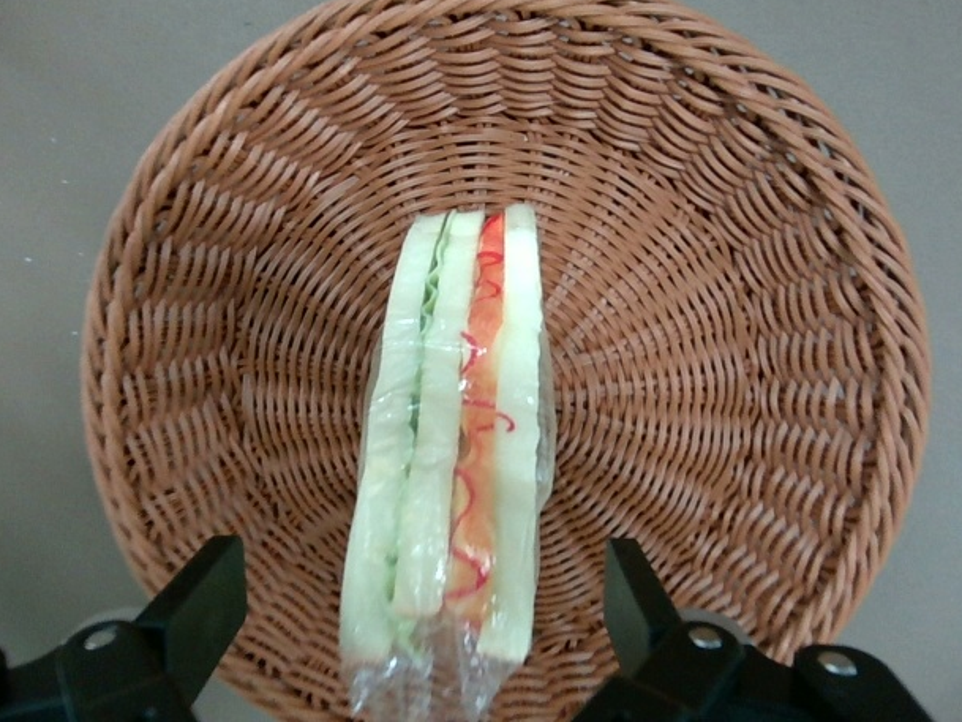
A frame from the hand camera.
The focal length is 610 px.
The gripper's vertical error to the wrapped sandwich at x=450, y=463, expressed in its own frame, is 2.2 centimetres up.
The left/right displacement of the wrapped sandwich at x=450, y=463 relative to the tool tip is 0.6 centimetres to the right.
